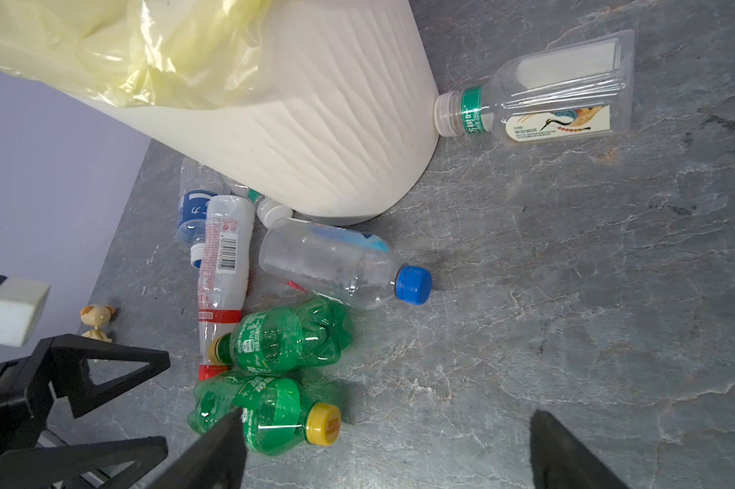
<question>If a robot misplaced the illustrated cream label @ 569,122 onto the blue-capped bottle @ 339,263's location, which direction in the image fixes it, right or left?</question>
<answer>right</answer>
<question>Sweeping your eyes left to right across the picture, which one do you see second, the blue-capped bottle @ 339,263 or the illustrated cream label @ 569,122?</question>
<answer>the illustrated cream label</answer>
